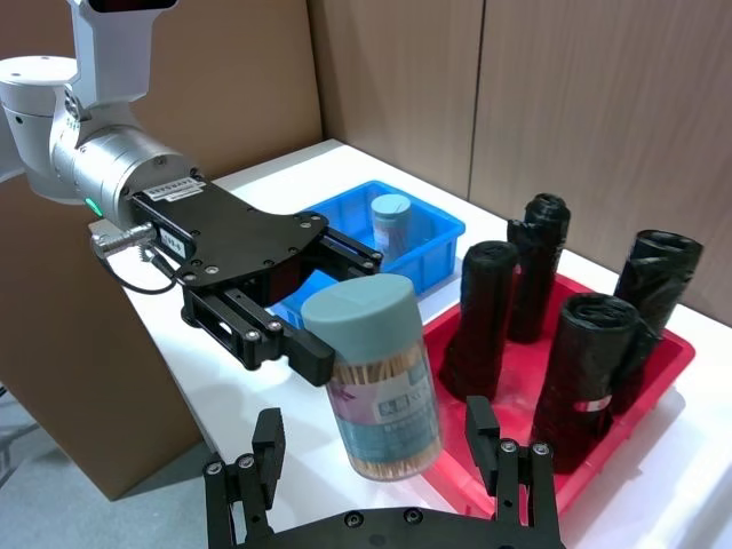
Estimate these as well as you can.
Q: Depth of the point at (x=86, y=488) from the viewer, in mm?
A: 1066
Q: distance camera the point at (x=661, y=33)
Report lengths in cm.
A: 42.5
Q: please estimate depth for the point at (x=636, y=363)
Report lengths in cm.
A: 29.0
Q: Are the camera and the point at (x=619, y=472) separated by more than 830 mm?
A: No
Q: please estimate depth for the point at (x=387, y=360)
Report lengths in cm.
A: 17.8
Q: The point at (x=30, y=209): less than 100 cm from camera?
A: Yes
